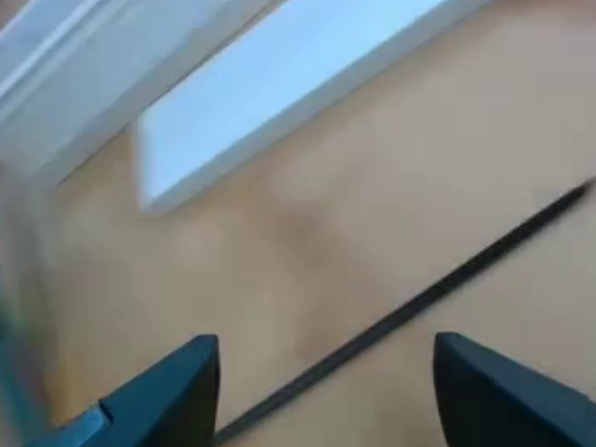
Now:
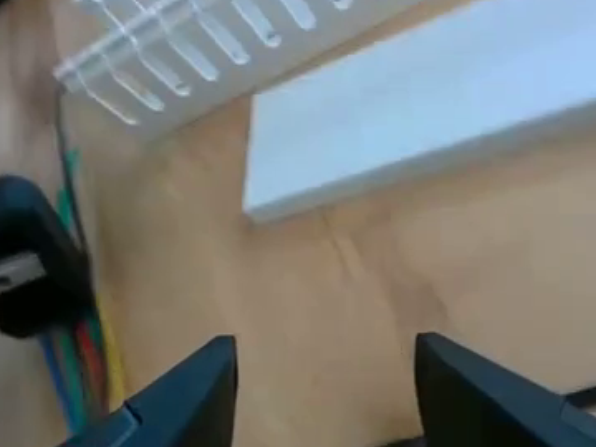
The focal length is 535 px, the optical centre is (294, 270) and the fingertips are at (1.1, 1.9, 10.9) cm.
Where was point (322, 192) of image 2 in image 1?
[214, 165]
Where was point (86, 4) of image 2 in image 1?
out of view
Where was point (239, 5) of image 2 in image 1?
[106, 44]
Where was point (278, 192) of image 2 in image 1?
[176, 177]
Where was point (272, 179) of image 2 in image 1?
[169, 167]
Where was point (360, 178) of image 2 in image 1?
[248, 140]
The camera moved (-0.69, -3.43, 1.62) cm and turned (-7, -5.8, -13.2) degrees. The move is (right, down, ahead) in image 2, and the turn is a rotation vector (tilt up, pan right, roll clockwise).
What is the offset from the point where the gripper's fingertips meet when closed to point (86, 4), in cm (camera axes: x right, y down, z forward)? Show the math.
Same point in image 1: out of view, so can't triangulate
Estimated depth ~ 22.8 cm
Right of the camera ~ -9.0 cm
Down from the camera ~ -11.5 cm
From the fingertips = (right, down, depth) - fingertips = (-9.0, -11.5, 22.8) - (1.1, 1.9, 10.9) = (-10.1, -13.4, 11.9) cm
Between the fingers? no
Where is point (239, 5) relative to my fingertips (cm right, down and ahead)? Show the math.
Same point in image 1: (106, 44)
Lens distortion: small
Corrected for the turn = (106, 44) rotated by (7, 5.8, 13.2) degrees = (220, -63)
Shift in y = -63 - 5 = -68 px
Pixels from centre = -63 - 270 = -333 px
Depth = (focal length * move down - pixels from centre * move ahead) / shift = (535 * (-3.43) - (-333) * 1.62) / (-68) = (-1835.05 - (-539.46)) / (-68) = -1295.59 / (-68) = 19.1 cm
Right of the camera = (x - centre x) * depth / focal length = (239 - 294) * 19.1 / 535 = -2.0 cm
Down from the camera = (y - centre y) * depth / focal length = (5 - 270) * 19.1 / 535 = -9.5 cm
From the fingertips = (right, down, depth) - fingertips = (-2.0, -9.5, 19.1) - (1.1, 1.9, 10.9) = (-3.1, -11.4, 8.2) cm
Between the fingers? no
